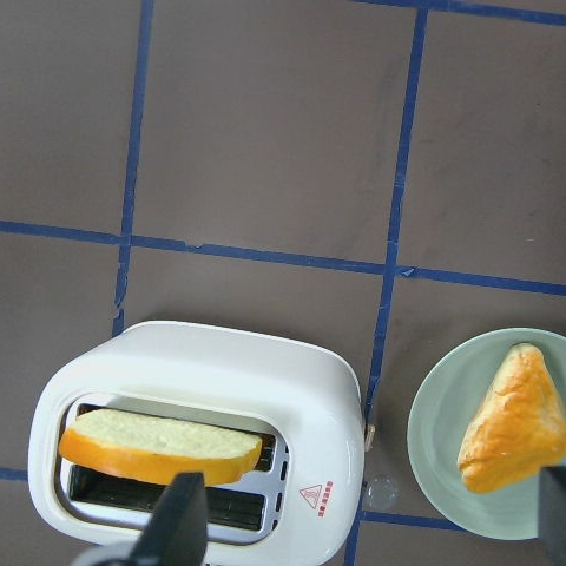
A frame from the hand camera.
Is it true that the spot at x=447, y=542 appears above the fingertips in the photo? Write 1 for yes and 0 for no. 0
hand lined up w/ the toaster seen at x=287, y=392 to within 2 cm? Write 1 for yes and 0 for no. 0
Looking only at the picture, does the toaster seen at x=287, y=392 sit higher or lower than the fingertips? higher
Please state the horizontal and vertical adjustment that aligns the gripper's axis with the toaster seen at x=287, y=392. left 4.0 cm / down 3.3 cm
